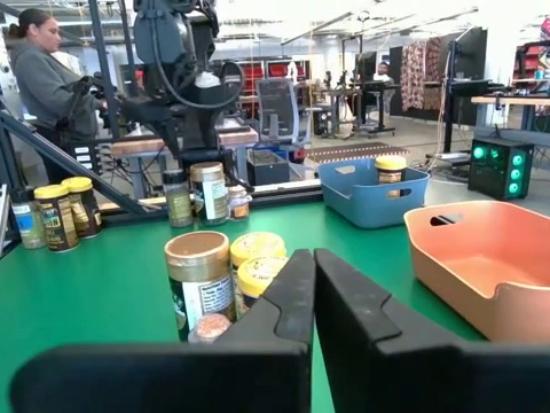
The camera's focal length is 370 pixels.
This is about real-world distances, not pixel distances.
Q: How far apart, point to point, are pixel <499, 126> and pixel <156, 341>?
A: About 376.9 cm.
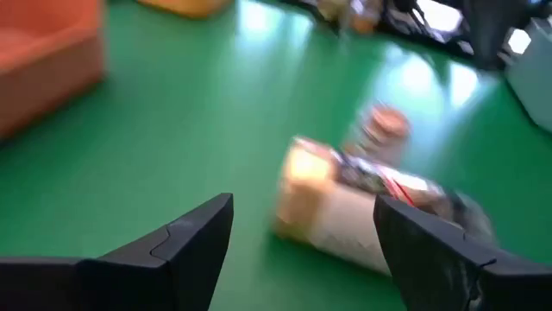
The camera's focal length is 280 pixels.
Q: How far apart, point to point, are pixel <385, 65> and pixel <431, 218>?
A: About 35.3 cm.
